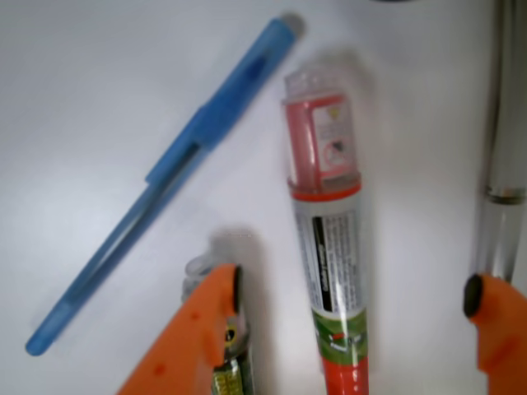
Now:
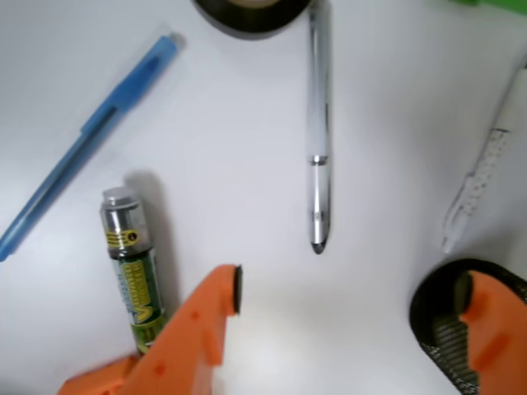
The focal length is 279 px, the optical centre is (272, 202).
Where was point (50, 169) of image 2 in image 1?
[106, 233]
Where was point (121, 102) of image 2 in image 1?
[205, 135]
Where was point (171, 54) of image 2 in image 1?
[285, 47]
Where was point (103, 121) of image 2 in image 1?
[179, 163]
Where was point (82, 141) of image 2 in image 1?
[150, 195]
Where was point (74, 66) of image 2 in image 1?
[132, 80]
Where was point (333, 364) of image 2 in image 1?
out of view
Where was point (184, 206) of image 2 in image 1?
[290, 273]
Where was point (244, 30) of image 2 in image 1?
out of view
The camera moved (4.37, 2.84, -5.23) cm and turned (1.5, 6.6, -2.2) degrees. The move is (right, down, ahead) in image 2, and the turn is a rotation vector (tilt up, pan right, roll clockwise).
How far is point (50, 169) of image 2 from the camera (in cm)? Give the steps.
Match in image 1: (106, 233)
Lens distortion: small
With the camera's turn undone = (106, 233) rotated by (-1.5, -6.6, 2.2) degrees = (57, 236)
Disparity in y = 236 − 169 = 67 px
Pixels from centre = 236 − 202 = 34 px
Depth = (focal length × move down − pixels from centre × move ahead) ÷ disparity = (279 × 2.84 − 34 × (-5.23)) ÷ 67 = (792.36 − (-177.82)) ÷ 67 = 970.18 ÷ 67 = 14.5 cm
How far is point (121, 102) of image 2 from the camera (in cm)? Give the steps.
Match in image 1: (205, 135)
Lens distortion: small
With the camera's turn undone = (205, 135) rotated by (-1.5, -6.6, 2.2) degrees = (173, 137)
Disparity in x = 173 − 121 = 52 px
Pixels from centre = 173 − 272 = -99 px
Depth = (focal length × move right − pixels from centre × move ahead) ÷ disparity = (279 × 4.37 − (-99) × (-5.23)) ÷ 52 = (1219.23 − 517.77) ÷ 52 = 701.46 ÷ 52 = 13.5 cm
